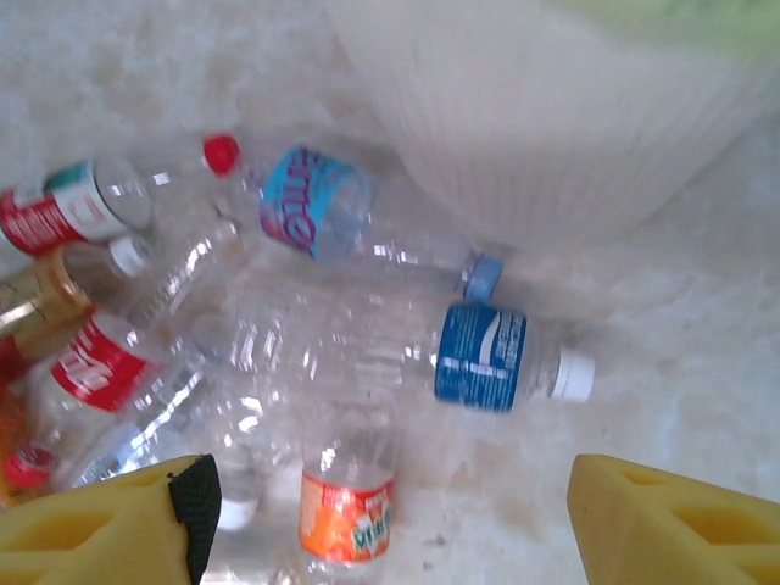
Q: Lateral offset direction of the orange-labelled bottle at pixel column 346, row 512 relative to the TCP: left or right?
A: Hmm, left.
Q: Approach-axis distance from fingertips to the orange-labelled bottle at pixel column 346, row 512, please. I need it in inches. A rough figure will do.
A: 5 inches ahead.
